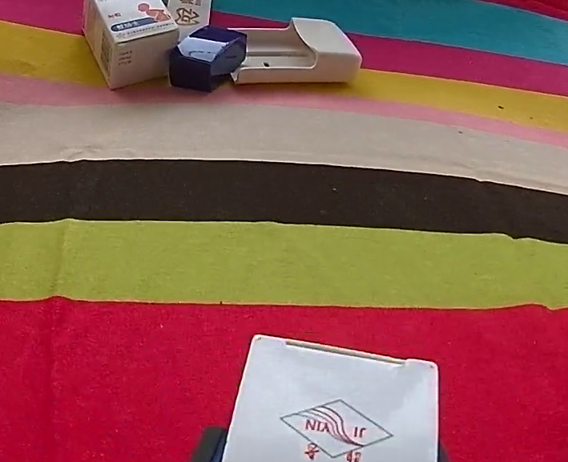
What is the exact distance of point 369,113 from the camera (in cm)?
28.7

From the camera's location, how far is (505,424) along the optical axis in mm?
137

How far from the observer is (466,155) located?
10.36 inches

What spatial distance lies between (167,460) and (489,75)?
0.352 metres

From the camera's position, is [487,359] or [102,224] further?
[102,224]

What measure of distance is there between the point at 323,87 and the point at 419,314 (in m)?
0.185

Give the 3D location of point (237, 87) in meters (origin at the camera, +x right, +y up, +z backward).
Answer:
(-0.029, 0.090, -0.296)

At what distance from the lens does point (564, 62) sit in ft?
1.198

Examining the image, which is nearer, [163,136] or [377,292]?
[377,292]

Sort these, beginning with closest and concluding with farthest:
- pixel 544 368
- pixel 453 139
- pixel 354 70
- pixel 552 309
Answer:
pixel 544 368 < pixel 552 309 < pixel 453 139 < pixel 354 70

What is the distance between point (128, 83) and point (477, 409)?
0.258 m

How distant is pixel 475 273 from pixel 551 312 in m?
0.036

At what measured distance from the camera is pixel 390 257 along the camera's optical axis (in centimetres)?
19.1

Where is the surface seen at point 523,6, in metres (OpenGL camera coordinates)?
(0.211, 0.214, -0.381)

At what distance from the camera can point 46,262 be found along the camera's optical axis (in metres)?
0.171

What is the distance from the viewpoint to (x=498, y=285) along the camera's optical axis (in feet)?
0.609

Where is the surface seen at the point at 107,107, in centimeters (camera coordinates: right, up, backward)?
(-10.0, 7.3, -26.5)

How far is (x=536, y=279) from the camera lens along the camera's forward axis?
0.191 metres

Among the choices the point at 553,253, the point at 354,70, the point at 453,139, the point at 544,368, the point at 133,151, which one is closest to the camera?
the point at 544,368

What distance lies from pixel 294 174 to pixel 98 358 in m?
0.123

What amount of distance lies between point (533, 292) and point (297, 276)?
99 millimetres

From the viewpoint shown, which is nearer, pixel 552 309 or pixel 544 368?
pixel 544 368

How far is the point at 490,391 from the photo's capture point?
5.76 inches
